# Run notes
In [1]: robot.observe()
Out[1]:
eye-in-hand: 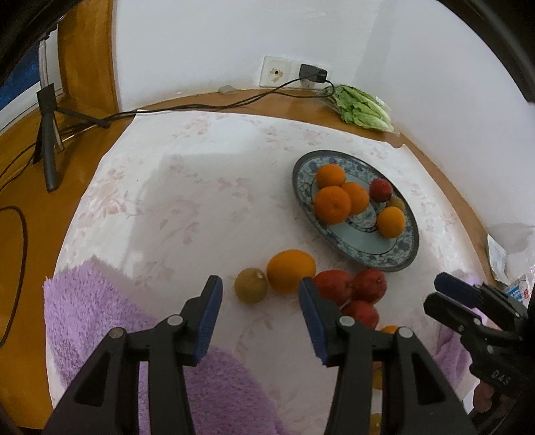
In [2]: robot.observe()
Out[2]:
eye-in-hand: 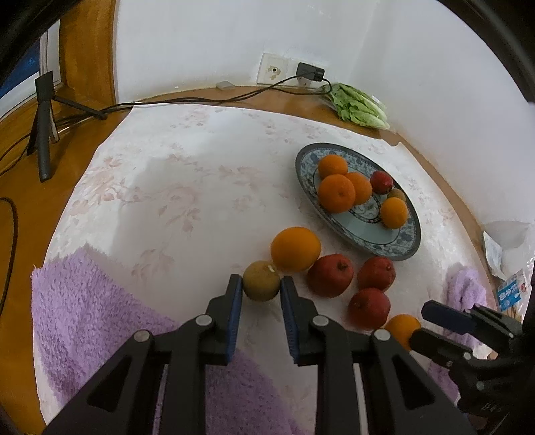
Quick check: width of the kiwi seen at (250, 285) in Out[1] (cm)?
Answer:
My estimate is 2.3cm.
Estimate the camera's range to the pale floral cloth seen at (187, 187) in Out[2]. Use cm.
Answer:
17.4cm or so.
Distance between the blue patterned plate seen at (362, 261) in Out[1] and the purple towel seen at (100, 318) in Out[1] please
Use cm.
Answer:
About 20.8cm.
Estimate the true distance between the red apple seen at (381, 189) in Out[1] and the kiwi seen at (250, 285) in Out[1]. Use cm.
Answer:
Roughly 19.8cm.
